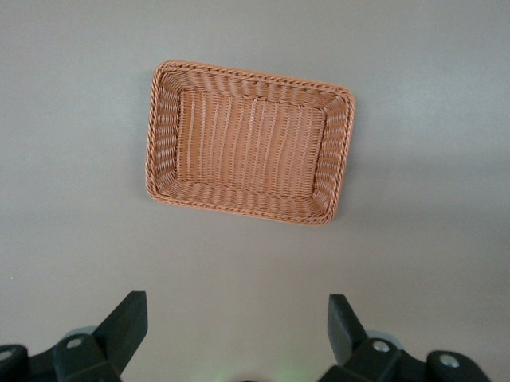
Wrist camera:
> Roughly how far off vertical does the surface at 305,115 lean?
~89°
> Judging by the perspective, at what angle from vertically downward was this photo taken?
~11°
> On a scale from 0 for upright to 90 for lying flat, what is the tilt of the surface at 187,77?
~25°
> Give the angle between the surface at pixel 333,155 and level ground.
~67°
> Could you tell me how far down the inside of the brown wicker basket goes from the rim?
~57mm
